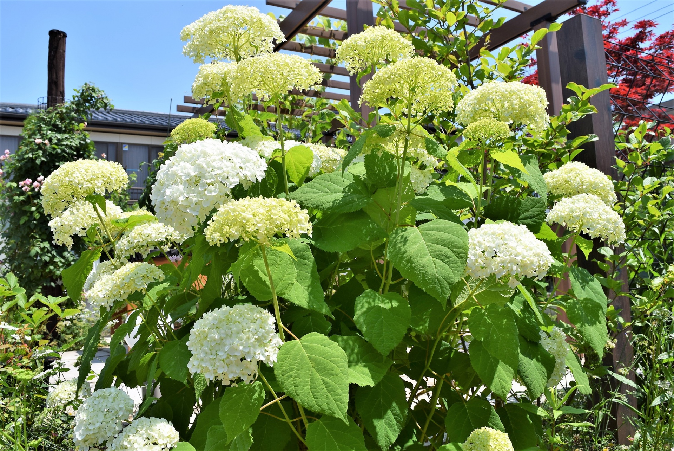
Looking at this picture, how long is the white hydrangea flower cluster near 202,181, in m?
0.184 metres
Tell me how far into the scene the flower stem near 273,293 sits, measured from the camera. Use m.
0.918 metres
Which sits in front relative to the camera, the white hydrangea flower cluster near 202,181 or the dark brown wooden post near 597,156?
the white hydrangea flower cluster
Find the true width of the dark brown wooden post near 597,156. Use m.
0.133 metres
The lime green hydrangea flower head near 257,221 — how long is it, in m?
0.147 metres
